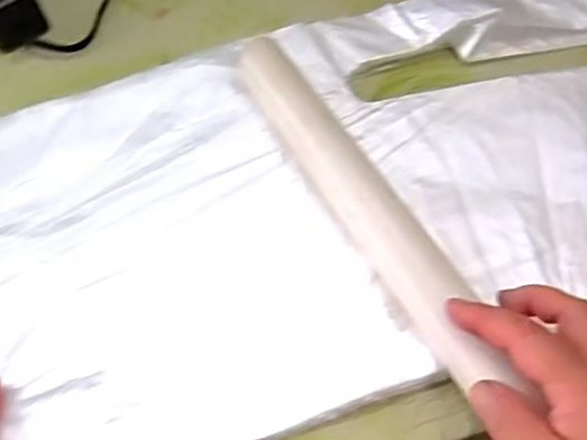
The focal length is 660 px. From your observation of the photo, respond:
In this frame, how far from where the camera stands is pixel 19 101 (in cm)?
55.1

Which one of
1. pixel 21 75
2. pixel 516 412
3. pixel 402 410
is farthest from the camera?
pixel 21 75

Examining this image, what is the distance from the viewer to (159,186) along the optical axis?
19.71 inches

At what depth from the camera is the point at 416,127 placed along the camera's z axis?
49.3 cm

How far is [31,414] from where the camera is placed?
0.415 m

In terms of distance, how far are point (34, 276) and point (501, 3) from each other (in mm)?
424

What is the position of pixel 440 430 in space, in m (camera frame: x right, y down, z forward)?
(0.086, 0.122, 0.395)

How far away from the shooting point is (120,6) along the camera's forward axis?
23.73 inches

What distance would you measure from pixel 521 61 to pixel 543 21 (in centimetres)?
4.4

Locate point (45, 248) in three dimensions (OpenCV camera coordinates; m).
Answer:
(-0.179, 0.020, 0.482)

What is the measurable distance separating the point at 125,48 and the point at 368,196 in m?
0.279

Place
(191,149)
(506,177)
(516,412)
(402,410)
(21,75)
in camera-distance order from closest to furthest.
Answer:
1. (516,412)
2. (402,410)
3. (506,177)
4. (191,149)
5. (21,75)

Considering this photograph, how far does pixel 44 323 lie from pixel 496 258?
305 mm

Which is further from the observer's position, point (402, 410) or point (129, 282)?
point (129, 282)

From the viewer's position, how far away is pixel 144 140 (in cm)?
51.8

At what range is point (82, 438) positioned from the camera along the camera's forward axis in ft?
1.329

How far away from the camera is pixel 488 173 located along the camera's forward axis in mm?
466

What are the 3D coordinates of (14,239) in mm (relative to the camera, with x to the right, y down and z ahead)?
(-203, 14, 485)

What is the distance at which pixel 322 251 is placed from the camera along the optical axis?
458mm

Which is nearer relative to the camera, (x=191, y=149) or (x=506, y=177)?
(x=506, y=177)

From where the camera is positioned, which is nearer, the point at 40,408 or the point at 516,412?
the point at 516,412

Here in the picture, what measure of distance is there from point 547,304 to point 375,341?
10.7 cm

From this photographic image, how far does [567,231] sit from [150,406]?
289 mm
